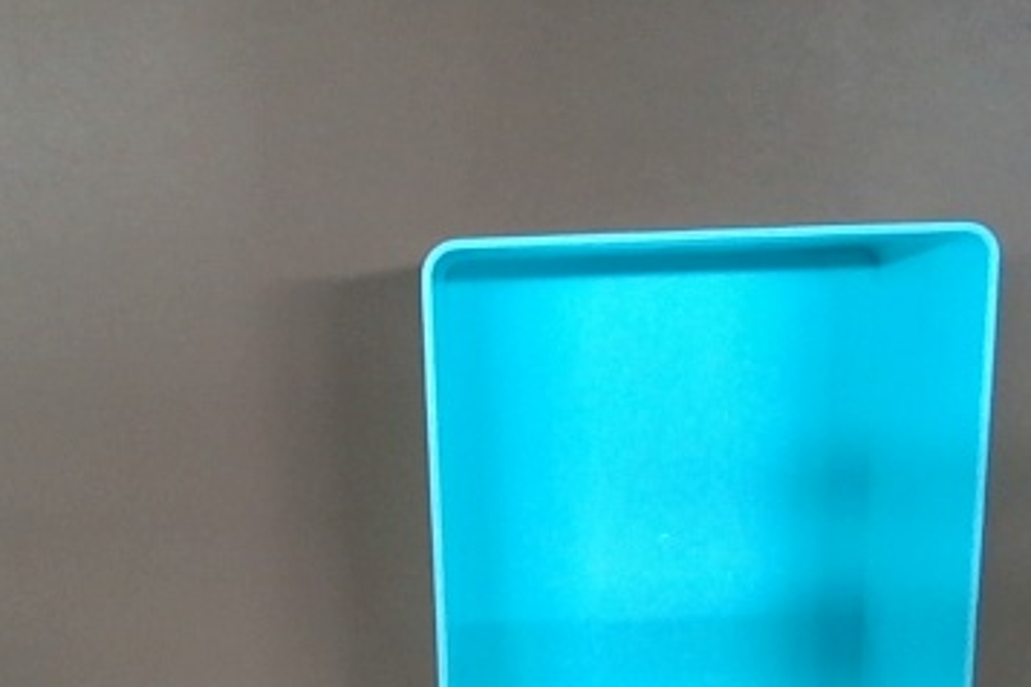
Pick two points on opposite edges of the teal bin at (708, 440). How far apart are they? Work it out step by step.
True size: about 26.1 cm
Edges: (437, 587), (976, 567)
Size in the image = sqrt((976 - 437)^2 + (587 - 567)^2) = 539 px
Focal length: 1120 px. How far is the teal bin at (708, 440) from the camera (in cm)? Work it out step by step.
Distance = focal length * true size / size in the image = 1120 * 26.1 / 539 = 54.2 cm
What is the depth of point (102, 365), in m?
0.570
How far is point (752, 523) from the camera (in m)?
0.591
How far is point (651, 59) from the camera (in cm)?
54.6
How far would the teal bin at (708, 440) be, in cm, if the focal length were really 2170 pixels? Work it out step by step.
Distance = focal length * true size / size in the image = 2170 * 26.1 / 539 = 105.1 cm
